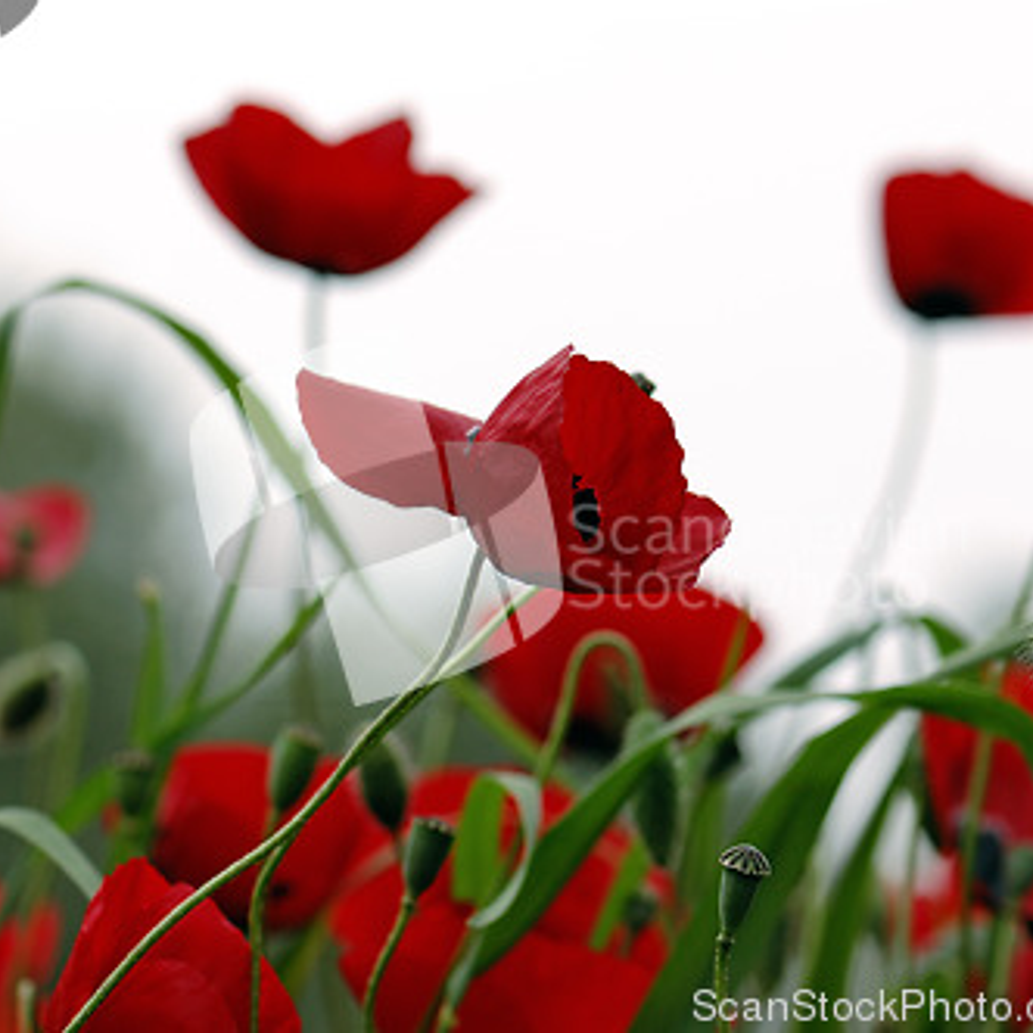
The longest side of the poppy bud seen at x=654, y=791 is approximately 2.5 cm.
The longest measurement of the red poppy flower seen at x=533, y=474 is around 5.9 cm.
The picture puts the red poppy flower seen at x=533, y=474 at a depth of 38.5 cm.
